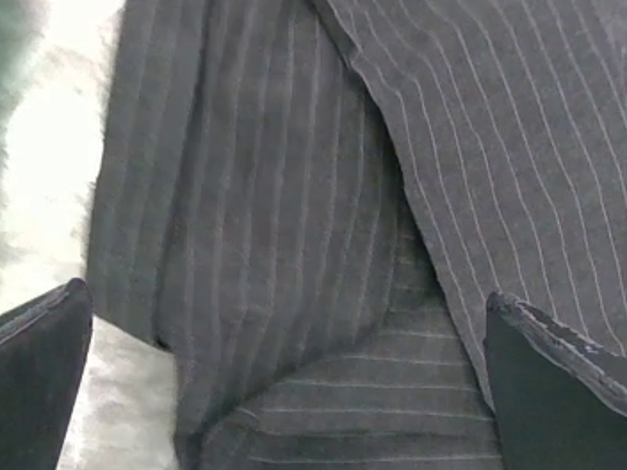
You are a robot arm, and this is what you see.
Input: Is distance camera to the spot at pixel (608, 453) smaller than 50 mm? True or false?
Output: False.
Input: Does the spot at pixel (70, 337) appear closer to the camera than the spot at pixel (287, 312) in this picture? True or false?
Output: True.
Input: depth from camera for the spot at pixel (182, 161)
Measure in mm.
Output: Around 286 mm.
